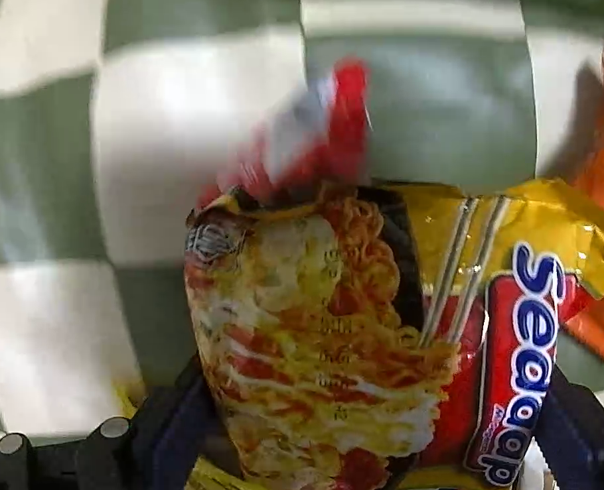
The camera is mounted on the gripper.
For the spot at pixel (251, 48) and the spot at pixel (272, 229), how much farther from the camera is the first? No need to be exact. 39 mm
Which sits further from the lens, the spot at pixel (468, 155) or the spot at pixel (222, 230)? the spot at pixel (468, 155)
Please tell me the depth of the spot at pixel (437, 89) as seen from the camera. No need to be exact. 121 mm
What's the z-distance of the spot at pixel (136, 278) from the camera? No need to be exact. 141 mm
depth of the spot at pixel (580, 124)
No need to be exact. 115 mm
